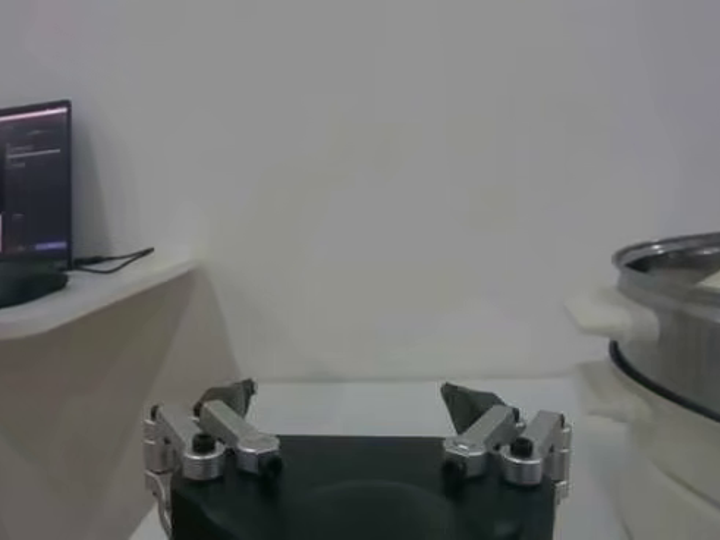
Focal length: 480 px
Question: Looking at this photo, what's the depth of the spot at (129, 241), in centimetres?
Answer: 73.4 centimetres

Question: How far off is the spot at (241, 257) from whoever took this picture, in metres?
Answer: 0.719 metres

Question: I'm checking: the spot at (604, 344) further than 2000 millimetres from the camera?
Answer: no

